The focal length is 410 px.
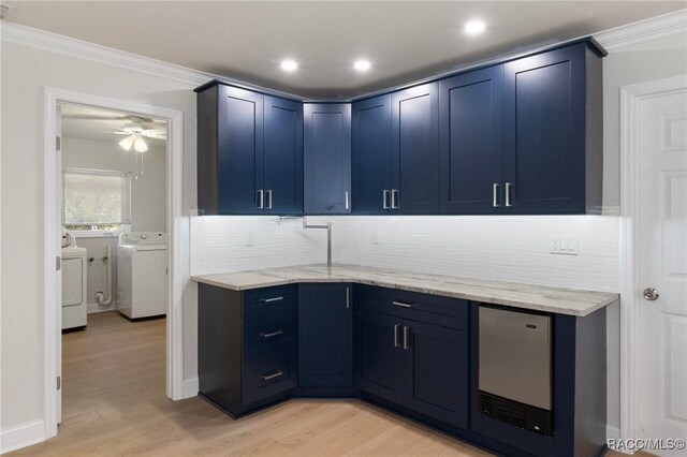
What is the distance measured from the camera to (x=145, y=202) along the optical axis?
6461 mm

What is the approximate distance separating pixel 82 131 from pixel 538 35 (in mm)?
5393

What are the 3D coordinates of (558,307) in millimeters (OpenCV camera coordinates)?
(1077, 395, 2074)

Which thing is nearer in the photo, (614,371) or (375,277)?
(614,371)

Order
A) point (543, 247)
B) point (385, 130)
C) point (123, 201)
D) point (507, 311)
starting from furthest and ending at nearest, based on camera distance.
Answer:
point (123, 201)
point (385, 130)
point (543, 247)
point (507, 311)

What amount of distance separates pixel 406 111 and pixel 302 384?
86.6 inches

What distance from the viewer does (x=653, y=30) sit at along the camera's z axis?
2330 mm

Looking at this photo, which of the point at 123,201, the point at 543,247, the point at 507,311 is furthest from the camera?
the point at 123,201

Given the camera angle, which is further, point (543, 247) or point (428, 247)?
point (428, 247)

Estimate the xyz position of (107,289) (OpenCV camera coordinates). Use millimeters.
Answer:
(-3452, 889, 6074)

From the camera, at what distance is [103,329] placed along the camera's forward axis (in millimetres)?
5082

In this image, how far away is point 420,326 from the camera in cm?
269

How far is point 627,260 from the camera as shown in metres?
2.43

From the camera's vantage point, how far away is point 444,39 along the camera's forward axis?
8.51 ft

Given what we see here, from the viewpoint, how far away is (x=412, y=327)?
273cm

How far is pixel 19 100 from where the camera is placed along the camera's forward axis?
247 centimetres

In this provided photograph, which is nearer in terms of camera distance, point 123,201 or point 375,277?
point 375,277

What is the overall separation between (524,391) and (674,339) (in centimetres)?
95

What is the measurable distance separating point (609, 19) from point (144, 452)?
362 centimetres

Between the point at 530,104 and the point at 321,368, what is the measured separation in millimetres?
2299

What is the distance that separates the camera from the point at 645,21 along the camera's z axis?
7.61 feet

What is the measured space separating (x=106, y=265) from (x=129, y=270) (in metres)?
0.81

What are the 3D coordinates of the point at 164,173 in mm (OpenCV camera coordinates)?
(-2868, -887, 6652)
